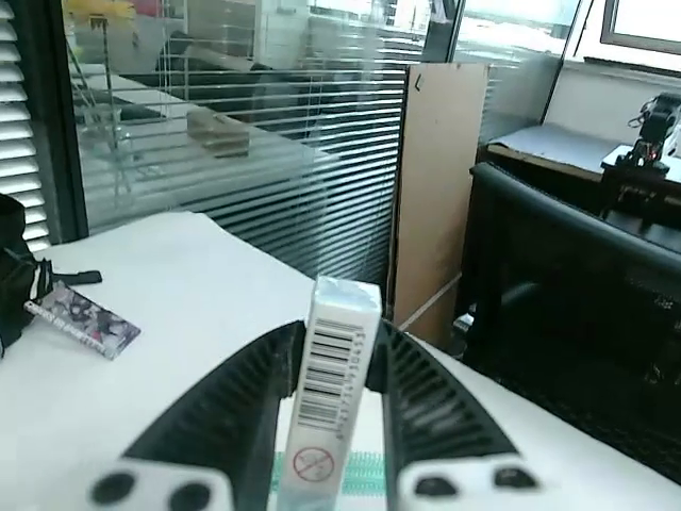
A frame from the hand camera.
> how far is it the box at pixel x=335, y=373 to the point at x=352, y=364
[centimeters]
Roughly 0.6 centimeters in a straight line.
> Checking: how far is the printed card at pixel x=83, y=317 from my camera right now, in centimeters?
About 49.5 centimeters.
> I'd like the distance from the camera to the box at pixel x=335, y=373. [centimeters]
It's 13.3 centimeters away.
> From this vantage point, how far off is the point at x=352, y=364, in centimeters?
That's 13.2 centimeters.
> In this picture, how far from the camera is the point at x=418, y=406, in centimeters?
The camera is 10.3 centimeters from the point at x=418, y=406.
